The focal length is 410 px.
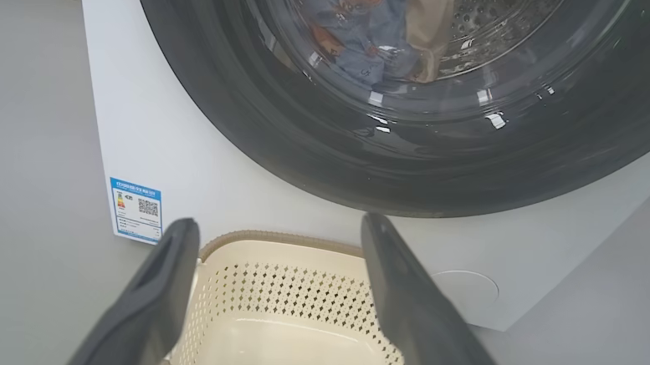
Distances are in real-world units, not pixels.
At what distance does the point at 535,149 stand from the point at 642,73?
0.09m

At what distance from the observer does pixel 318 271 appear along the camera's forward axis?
1.636 ft

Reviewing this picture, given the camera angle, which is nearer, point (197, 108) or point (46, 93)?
point (197, 108)

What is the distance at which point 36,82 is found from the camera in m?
0.70

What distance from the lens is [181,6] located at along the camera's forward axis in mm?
297

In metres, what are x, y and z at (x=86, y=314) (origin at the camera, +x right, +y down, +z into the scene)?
(-0.286, 0.160, 0.476)

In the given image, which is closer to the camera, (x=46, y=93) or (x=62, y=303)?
(x=62, y=303)

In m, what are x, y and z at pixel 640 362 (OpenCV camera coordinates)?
(0.458, 0.261, 0.630)

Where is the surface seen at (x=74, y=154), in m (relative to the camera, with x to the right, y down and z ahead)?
(-0.407, -0.044, 0.631)

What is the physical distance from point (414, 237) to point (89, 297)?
1.317 ft

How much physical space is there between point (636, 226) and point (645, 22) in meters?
0.75

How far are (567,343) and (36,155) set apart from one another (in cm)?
85.9

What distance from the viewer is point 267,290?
51.4 cm

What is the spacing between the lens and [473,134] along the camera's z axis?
36.8 centimetres

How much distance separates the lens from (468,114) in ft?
1.26

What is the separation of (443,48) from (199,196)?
1.027 feet

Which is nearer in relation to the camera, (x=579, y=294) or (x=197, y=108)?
(x=197, y=108)

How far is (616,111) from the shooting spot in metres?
0.32

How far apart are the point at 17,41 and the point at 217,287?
0.71 metres

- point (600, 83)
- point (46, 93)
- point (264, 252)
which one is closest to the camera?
point (600, 83)

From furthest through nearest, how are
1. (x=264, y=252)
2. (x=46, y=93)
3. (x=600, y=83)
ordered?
(x=46, y=93) > (x=264, y=252) > (x=600, y=83)

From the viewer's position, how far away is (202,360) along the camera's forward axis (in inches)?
18.79

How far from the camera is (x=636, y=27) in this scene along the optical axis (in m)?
0.30
